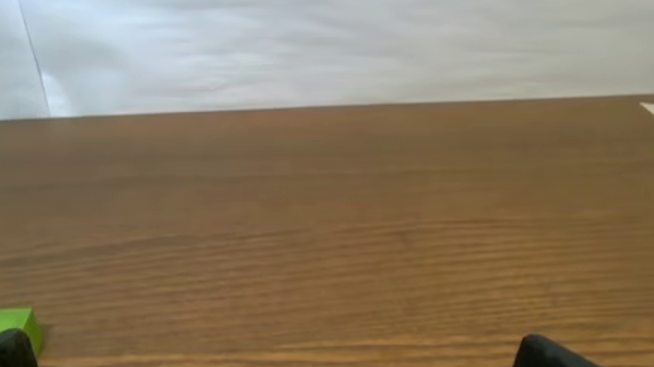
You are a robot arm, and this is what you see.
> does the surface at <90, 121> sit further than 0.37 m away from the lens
yep
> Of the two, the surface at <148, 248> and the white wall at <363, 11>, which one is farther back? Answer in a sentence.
Of the surface at <148, 248> and the white wall at <363, 11>, the one sitting further away is the white wall at <363, 11>.
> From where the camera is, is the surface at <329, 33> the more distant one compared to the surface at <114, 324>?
yep
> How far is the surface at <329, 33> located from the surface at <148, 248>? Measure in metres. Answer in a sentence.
distance from the surface at <329, 33> to the surface at <148, 248> is roughly 0.351 m
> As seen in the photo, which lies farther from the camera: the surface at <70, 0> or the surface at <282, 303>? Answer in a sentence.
In terms of distance to the camera, between the surface at <70, 0> and the surface at <282, 303> the larger belongs to the surface at <70, 0>.
